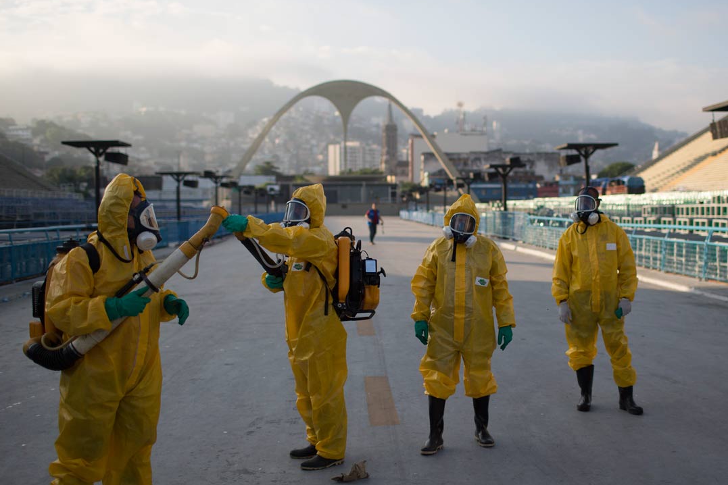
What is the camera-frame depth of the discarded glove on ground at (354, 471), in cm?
432.0
